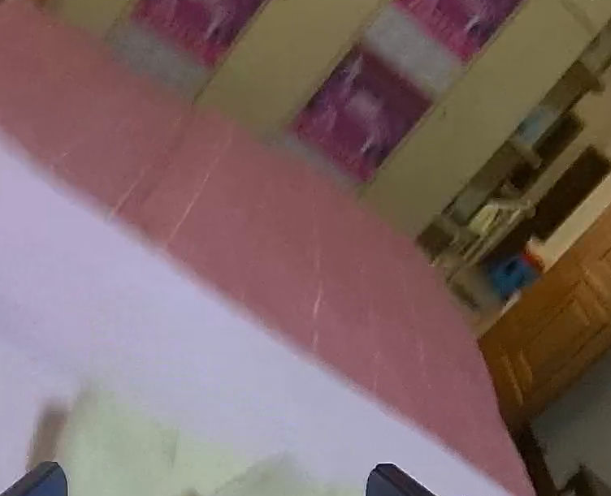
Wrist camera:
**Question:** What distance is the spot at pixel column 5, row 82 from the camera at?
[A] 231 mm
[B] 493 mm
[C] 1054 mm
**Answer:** [C] 1054 mm

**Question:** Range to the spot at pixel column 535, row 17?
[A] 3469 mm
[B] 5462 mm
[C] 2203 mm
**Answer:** [C] 2203 mm

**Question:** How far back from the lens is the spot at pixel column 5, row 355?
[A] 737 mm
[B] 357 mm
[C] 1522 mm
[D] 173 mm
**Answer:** [D] 173 mm

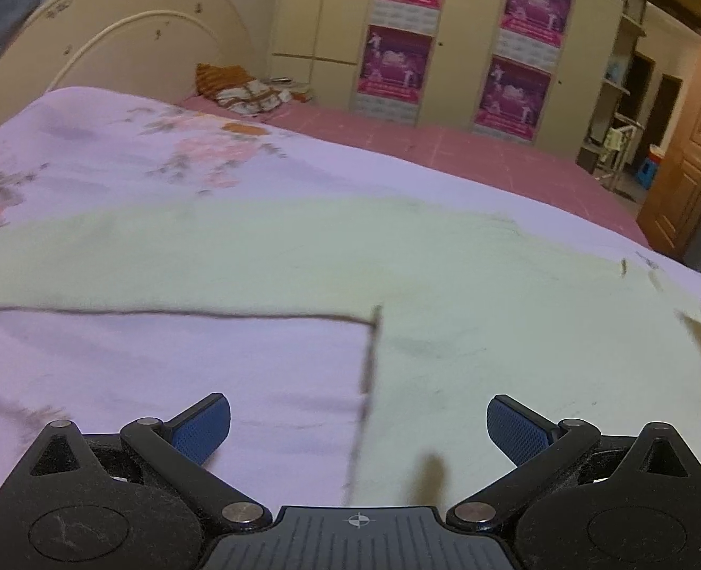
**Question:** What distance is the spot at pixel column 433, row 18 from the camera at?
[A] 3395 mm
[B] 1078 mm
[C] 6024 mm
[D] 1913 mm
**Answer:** [D] 1913 mm

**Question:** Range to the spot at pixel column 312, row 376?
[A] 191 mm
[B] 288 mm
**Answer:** [A] 191 mm

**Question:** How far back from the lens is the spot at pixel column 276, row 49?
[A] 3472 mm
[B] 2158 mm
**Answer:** [B] 2158 mm

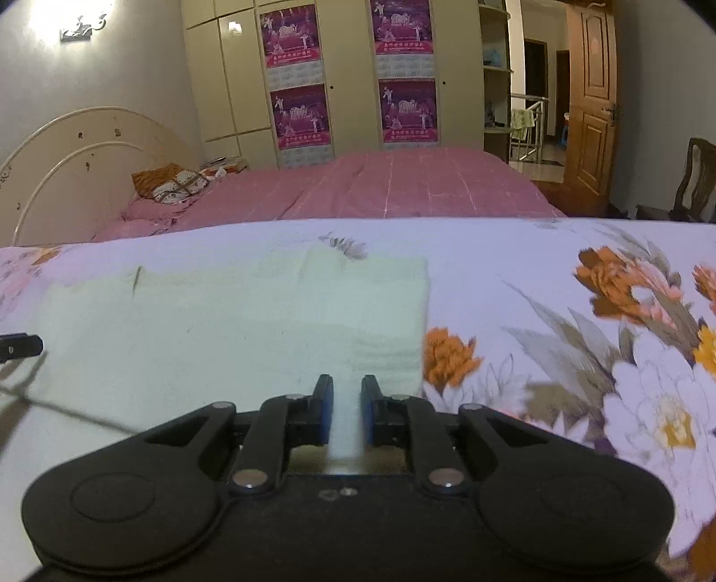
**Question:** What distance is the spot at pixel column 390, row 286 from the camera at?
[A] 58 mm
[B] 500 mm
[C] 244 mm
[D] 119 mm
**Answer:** [C] 244 mm

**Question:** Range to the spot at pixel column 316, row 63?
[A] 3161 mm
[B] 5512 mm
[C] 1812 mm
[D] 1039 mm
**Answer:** [C] 1812 mm

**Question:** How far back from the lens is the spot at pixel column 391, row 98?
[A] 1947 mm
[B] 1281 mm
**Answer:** [A] 1947 mm

